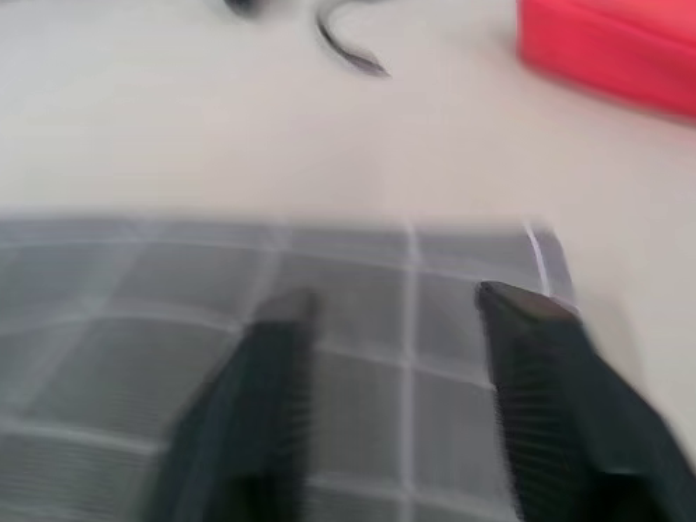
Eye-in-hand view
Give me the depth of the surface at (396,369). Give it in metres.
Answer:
0.145 metres
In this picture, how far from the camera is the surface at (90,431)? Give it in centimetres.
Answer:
13.1 centimetres
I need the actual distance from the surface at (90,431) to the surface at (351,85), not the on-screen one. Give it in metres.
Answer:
0.297 metres
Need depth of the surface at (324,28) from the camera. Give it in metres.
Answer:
0.472 metres
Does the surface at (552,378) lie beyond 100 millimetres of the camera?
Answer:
no
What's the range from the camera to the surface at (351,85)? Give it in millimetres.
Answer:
374 millimetres
